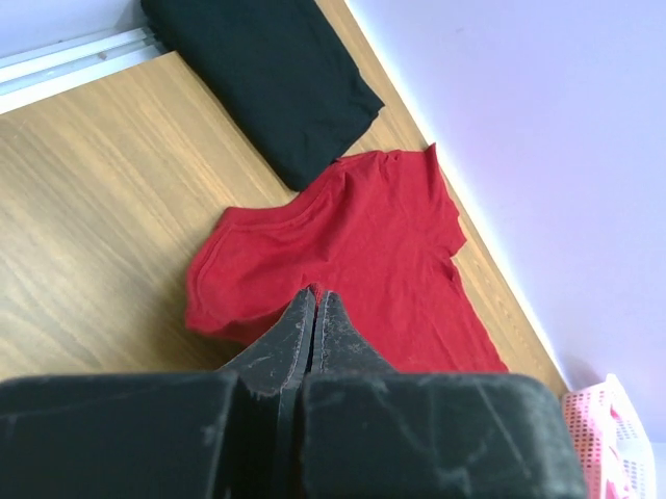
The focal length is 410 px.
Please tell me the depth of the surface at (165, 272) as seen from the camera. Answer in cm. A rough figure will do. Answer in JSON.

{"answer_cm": 36}

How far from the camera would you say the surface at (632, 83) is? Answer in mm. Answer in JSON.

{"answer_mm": 549}

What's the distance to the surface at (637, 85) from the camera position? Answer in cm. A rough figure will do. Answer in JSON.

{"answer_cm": 55}

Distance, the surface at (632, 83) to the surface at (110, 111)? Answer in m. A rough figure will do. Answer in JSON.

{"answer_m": 0.64}

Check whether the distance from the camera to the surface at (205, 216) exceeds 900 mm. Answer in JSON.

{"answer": false}

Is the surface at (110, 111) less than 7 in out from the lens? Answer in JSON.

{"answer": false}

